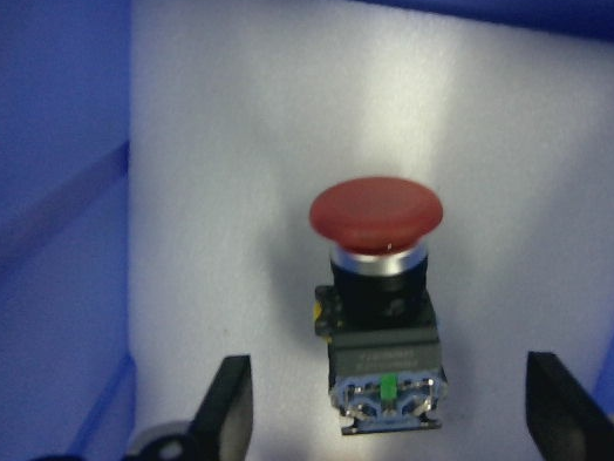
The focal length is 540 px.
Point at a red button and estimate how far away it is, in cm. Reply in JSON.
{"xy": [372, 215], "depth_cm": 15.8}
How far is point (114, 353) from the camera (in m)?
0.18
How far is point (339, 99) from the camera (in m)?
0.17
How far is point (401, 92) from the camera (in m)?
0.17
